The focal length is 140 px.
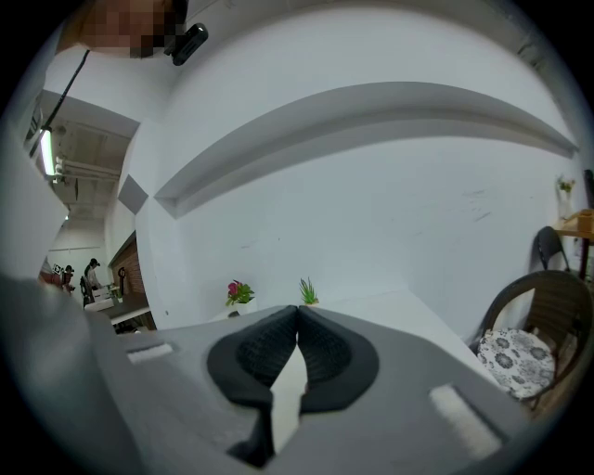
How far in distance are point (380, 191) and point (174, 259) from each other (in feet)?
3.97

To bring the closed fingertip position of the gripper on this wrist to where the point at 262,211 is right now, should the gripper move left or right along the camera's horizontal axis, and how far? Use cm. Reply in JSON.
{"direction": "left", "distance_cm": 15.1}

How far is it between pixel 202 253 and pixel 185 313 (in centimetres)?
47.3

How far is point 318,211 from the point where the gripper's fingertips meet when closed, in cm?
45.0

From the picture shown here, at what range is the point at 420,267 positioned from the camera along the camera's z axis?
1.380 feet

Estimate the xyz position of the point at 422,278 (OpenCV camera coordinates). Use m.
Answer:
(0.472, 0.161, 0.418)

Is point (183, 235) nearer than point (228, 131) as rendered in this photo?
No

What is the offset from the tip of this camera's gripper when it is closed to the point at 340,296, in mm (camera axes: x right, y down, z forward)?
(168, 180, 403)

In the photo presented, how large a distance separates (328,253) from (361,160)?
0.38 meters

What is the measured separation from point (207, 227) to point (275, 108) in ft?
2.15

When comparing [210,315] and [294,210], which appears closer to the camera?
[294,210]

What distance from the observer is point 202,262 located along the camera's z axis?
0.71 metres

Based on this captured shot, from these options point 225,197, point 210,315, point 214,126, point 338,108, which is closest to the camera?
point 338,108

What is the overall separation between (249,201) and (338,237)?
1.373 ft

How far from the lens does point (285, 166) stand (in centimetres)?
55.5

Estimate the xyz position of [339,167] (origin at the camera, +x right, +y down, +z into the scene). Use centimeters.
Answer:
(15.6, -26.6, 49.6)

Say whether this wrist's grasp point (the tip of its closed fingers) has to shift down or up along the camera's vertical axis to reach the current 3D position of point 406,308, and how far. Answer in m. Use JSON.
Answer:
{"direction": "down", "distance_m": 0.163}

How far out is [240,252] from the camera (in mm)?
629

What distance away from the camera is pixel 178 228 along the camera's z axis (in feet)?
2.57

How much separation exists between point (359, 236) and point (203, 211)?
80.1 cm

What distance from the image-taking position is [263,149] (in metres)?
0.58

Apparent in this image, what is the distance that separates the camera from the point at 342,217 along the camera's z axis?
49.9 cm

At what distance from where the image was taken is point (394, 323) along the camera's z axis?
0.29m

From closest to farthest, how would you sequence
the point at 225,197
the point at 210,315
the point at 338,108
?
1. the point at 338,108
2. the point at 225,197
3. the point at 210,315

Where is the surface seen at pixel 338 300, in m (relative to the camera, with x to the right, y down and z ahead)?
(0.156, 0.250, 0.512)

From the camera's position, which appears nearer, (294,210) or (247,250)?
(294,210)

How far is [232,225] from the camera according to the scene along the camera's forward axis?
63.9 centimetres
